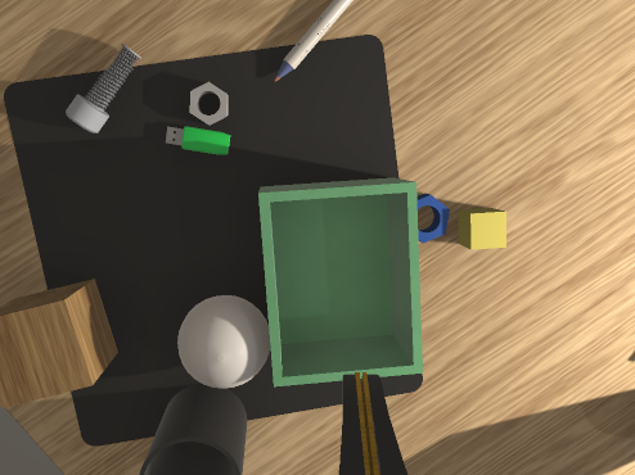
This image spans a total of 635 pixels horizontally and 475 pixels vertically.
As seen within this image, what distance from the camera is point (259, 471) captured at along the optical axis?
44.4cm

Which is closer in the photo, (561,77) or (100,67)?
(100,67)

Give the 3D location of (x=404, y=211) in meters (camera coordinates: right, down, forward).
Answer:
(0.058, -0.018, 0.362)

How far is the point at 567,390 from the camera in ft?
1.494

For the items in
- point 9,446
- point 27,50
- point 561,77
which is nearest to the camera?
point 27,50

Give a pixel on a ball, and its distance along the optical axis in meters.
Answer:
(224,342), 0.358 meters

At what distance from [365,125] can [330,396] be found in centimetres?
21.7

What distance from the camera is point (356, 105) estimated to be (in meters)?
0.404

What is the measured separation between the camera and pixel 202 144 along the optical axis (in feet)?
1.281

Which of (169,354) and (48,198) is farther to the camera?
(169,354)

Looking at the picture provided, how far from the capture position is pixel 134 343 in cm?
41.8

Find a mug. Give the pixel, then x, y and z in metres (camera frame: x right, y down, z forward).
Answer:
(201,424), at (-0.078, 0.126, 0.364)

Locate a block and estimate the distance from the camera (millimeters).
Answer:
(482,229), 400 millimeters

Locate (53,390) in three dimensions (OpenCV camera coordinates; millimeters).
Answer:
(-175, 102, 357)

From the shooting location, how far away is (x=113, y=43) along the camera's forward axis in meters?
0.384

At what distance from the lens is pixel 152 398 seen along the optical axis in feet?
1.398

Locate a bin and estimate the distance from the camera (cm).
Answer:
(342,279), 42.1 cm

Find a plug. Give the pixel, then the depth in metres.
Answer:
(199, 140), 0.390 metres

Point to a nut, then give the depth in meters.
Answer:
(438,218), 0.409 meters

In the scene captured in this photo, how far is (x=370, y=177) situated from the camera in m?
0.414

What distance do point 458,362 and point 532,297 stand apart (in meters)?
0.080

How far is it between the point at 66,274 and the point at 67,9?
19.1 cm

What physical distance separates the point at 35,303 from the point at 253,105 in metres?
0.204
